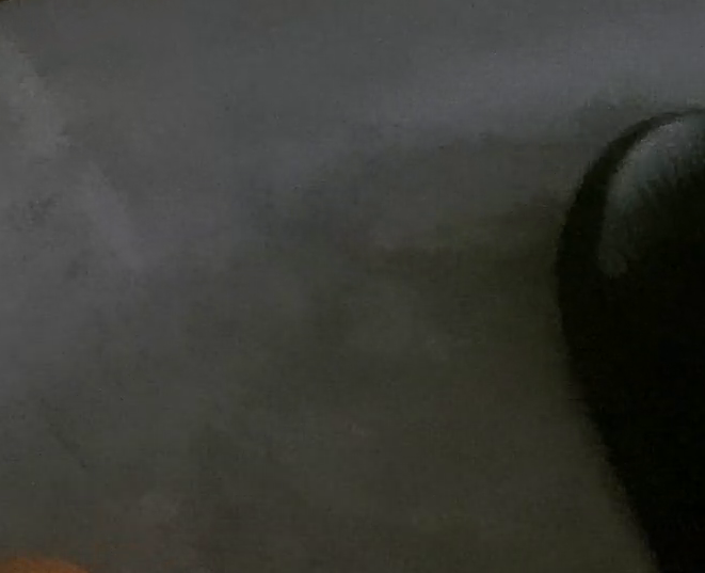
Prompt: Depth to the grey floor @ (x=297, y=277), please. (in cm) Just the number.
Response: 29.5

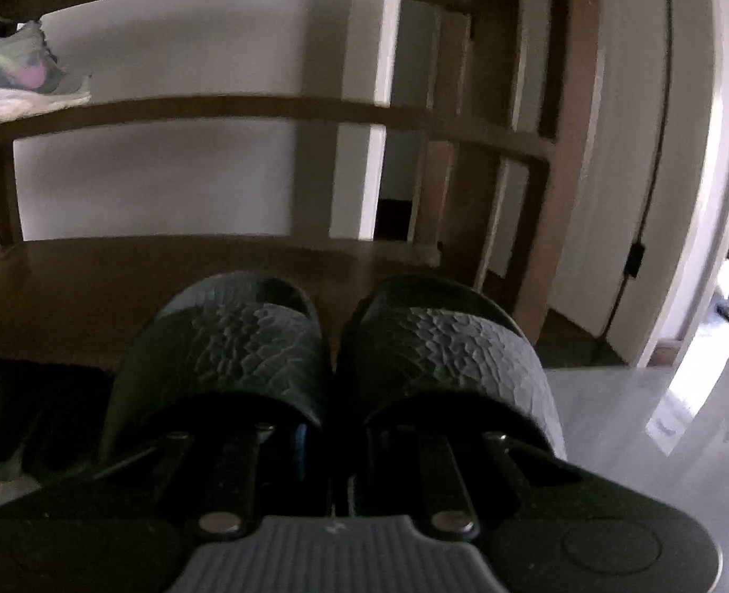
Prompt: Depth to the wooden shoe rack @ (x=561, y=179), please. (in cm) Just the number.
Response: 26.3

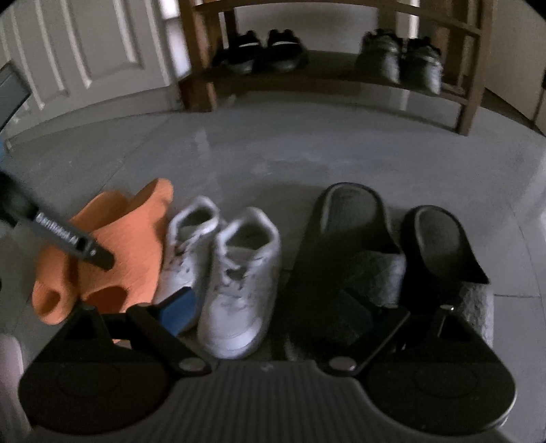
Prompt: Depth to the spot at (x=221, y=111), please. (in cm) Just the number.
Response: 59.7

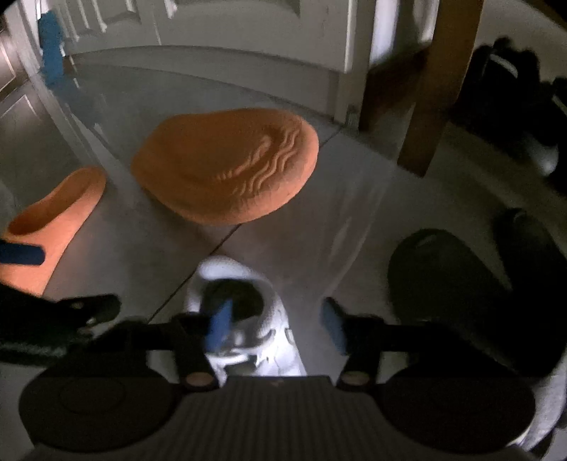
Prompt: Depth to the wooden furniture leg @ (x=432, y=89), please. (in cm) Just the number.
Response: 19.4

